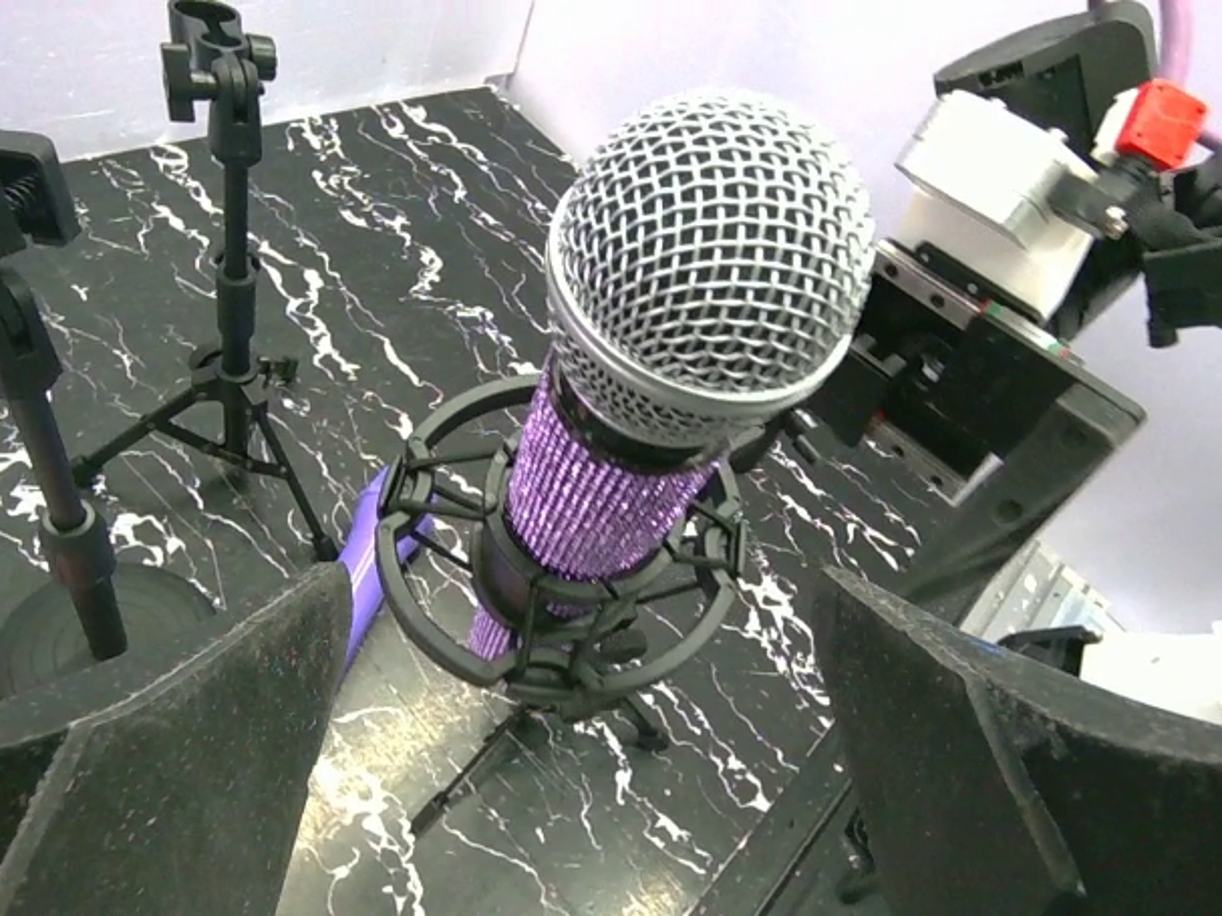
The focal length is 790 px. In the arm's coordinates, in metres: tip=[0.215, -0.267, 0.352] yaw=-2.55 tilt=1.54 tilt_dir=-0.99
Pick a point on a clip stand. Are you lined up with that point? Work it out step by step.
Clip stand: pixel (97, 604)
Where the gripper would land if it went straight down: (354, 909)
Offset right in the image ≈ -0.142 m
Offset up in the image ≈ 0.098 m
Image right, in the arm's axes = (cos(yaw), sin(yaw)) = (cos(-2.55), sin(-2.55)) = (-0.830, -0.558)
Image up, in the arm's axes = (-sin(yaw), cos(yaw)) = (0.558, -0.830)
Move = offset right · image right + offset up · image up = -0.142 · (-0.830, -0.558) + 0.098 · (0.558, -0.830) = (0.173, -0.002) m
New position = tip + move = (0.215, -0.267) + (0.173, -0.002) = (0.388, -0.269) m
Length of the move = √(0.173² + (-0.002)²) = 0.173 m
Lined up (within 0.02 m)? 0.173 ≥ 0.02, so no
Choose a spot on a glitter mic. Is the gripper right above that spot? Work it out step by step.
Glitter mic: pixel (711, 240)
Where the gripper would land if it went straight down: (354, 909)
Offset right in the image ≈ -0.003 m
Offset up in the image ≈ 0.020 m
Image right, in the arm's axes = (cos(yaw), sin(yaw)) = (cos(-2.55), sin(-2.55)) = (-0.830, -0.558)
Image up, in the arm's axes = (-sin(yaw), cos(yaw)) = (0.558, -0.830)
Move = offset right · image right + offset up · image up = -0.003 · (-0.830, -0.558) + 0.020 · (0.558, -0.830) = (0.014, -0.015) m
New position = tip + move = (0.215, -0.267) + (0.014, -0.015) = (0.229, -0.282) m
Length of the move = √(0.014² + (-0.015)²) = 0.021 m
Lined up (within 0.02 m)? 0.021 ≥ 0.02, so no
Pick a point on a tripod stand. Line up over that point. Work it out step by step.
Tripod stand: pixel (214, 65)
Where the gripper would land if it went straight down: (354, 909)
Offset right in the image ≈ -0.134 m
Offset up in the image ≈ 0.243 m
Image right, in the arm's axes = (cos(yaw), sin(yaw)) = (cos(-2.55), sin(-2.55)) = (-0.830, -0.558)
Image up, in the arm's axes = (-sin(yaw), cos(yaw)) = (0.558, -0.830)
Move = offset right · image right + offset up · image up = -0.134 · (-0.830, -0.558) + 0.243 · (0.558, -0.830) = (0.247, -0.127) m
New position = tip + move = (0.215, -0.267) + (0.247, -0.127) = (0.462, -0.394) m
Length of the move = √(0.247² + (-0.127)²) = 0.278 m
Already lined up (within 0.02 m)? 0.278 ≥ 0.02, so no
